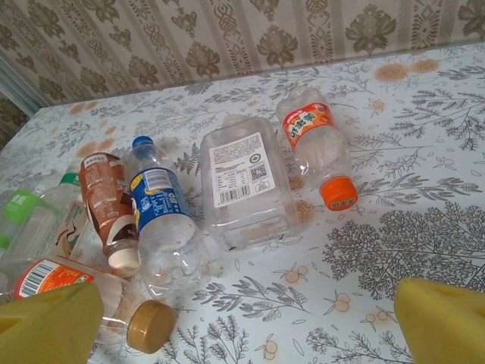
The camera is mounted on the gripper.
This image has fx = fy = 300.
Query: Reading the image line by line, starting at the top like a page of text, which of the orange-capped bottle seen at (314, 140) or the blue-labelled bottle seen at (160, 205) comes earlier?
Result: The orange-capped bottle.
Query: Would pushing the gold-capped bottle seen at (114, 307) away from the orange-capped bottle seen at (314, 140) send it rightward in this image?
Result: No.
Query: Seen from the wrist camera, if the arm fetches the blue-labelled bottle seen at (160, 205) and brings it back to the gripper's starting point, is the trip out a move to the left?
Result: Yes.
Query: In a horizontally flipped copy of this photo, is the gold-capped bottle seen at (114, 307) to the left or right of the orange-capped bottle seen at (314, 140)?
Result: Right.
